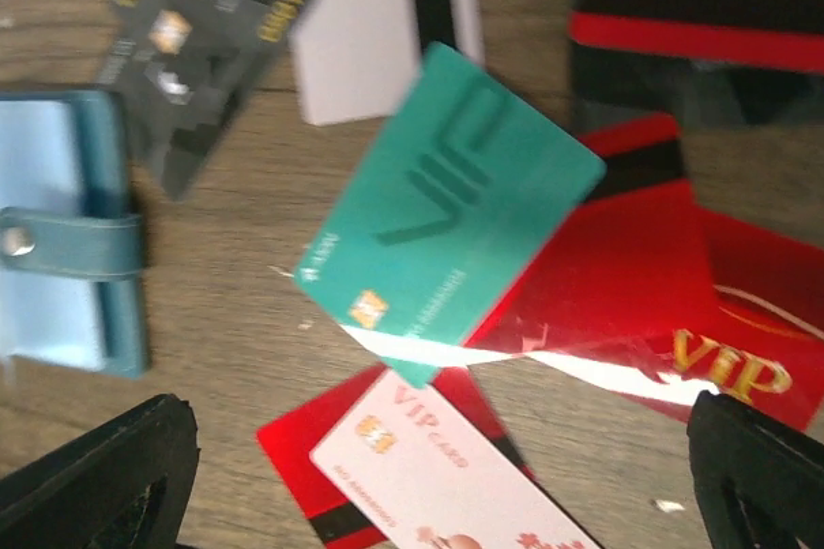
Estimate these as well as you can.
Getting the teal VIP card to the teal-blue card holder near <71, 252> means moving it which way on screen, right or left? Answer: Left.
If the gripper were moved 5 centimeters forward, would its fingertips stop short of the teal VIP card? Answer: Yes.
